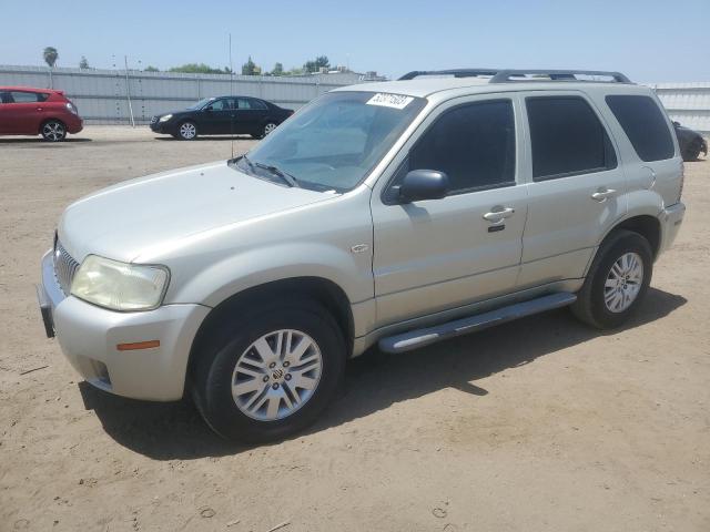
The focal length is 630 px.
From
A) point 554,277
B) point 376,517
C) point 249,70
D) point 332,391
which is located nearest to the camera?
point 376,517

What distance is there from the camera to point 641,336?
4938mm

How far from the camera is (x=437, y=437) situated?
3471 millimetres

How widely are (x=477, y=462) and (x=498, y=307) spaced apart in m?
1.30

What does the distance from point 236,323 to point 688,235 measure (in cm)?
724

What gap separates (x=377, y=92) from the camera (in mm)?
4180

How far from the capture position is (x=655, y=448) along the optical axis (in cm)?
342

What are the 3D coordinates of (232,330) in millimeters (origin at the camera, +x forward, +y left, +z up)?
(3098, 601, -318)

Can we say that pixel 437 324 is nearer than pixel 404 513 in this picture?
No

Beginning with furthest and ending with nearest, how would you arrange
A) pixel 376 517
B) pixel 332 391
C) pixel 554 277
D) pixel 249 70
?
pixel 249 70
pixel 554 277
pixel 332 391
pixel 376 517

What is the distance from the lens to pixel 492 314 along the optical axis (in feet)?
13.7

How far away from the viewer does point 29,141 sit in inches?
690

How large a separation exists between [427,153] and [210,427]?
77.4 inches

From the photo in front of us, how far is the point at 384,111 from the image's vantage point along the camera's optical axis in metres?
3.94

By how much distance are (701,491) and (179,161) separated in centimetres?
1289

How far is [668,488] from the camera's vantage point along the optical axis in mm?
3088

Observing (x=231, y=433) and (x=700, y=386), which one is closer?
(x=231, y=433)

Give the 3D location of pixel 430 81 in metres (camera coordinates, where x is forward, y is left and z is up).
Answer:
(4.34, -0.52, 1.27)

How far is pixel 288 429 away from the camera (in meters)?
3.41

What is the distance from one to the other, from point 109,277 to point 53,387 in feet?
4.33

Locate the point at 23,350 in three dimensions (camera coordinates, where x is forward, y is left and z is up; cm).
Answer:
(431, 226, -58)

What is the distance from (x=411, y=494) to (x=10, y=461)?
200cm

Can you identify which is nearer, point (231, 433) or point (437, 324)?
point (231, 433)
